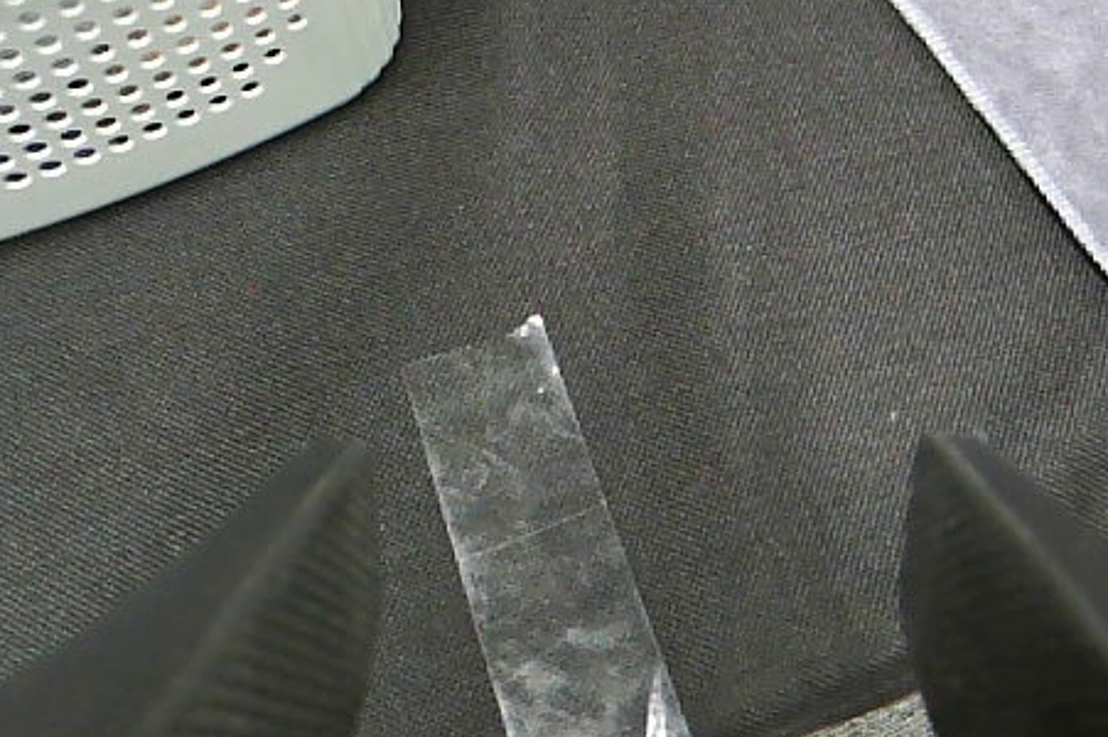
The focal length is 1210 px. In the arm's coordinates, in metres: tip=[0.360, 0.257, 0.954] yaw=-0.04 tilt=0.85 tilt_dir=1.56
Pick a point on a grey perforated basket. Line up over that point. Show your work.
Grey perforated basket: pixel (190, 8)
Spot straight below the gripper: (643, 727)
Offset right in the image ≈ -0.124 m
Offset up in the image ≈ 0.174 m
Image right, in the arm's axes = (cos(yaw), sin(yaw)) = (cos(-0.04), sin(-0.04)) = (0.999, -0.040)
Image up, in the arm's axes = (-sin(yaw), cos(yaw)) = (0.040, 0.999)
Move = offset right × image right + offset up × image up = -0.124 × (0.999, -0.040) + 0.174 × (0.040, 0.999) = (-0.117, 0.179) m
Target = tip + move = (0.360, 0.257) + (-0.117, 0.179) = (0.243, 0.436) m
Distance to move = √((-0.117)² + 0.179²) = 0.214 m
Lined up before moving (within 0.02 m)? 0.214 ≥ 0.02, so no
